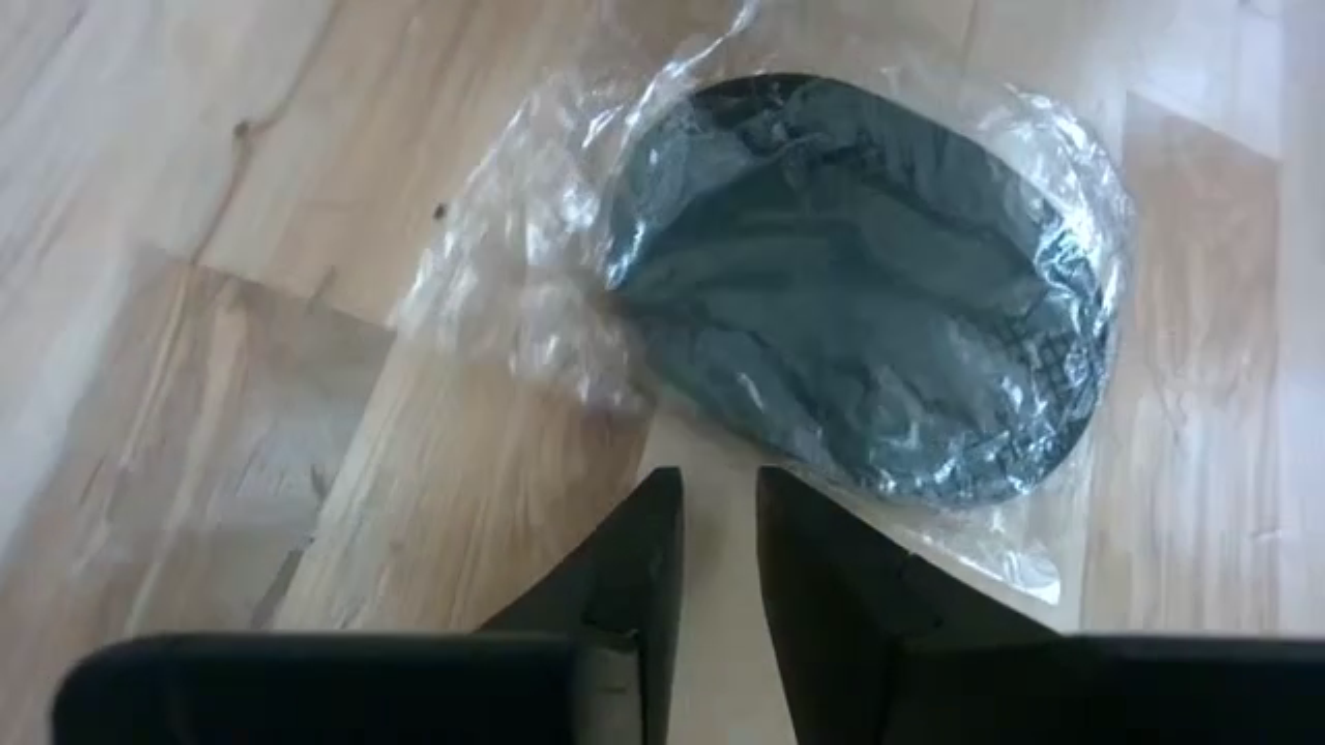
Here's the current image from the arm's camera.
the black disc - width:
0.102 m.
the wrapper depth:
0.123 m.
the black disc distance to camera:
0.123 m.
